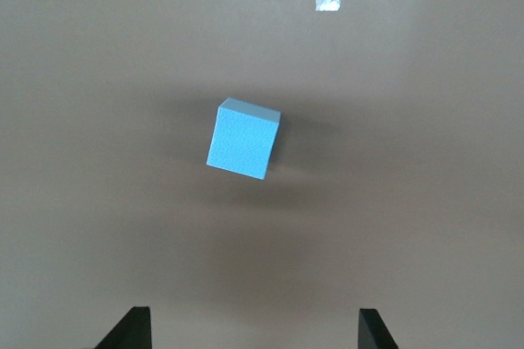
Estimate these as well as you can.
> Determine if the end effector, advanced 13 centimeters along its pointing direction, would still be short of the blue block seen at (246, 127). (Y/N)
Y
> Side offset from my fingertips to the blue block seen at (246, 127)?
0.021 meters left, approximately.
